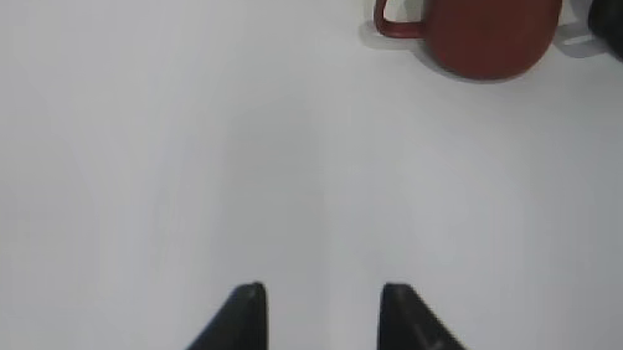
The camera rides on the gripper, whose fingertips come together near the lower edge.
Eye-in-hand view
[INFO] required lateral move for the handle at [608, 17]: right
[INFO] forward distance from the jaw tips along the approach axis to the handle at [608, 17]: 302 millimeters
